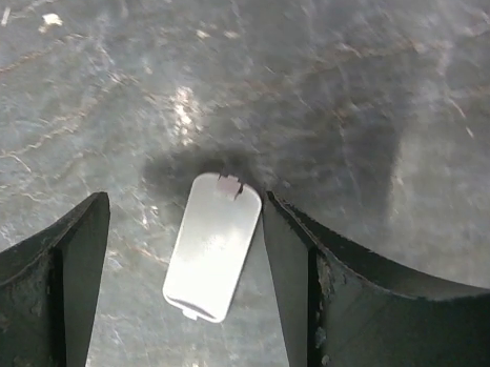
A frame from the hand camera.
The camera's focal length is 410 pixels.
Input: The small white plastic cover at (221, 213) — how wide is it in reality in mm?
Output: 28
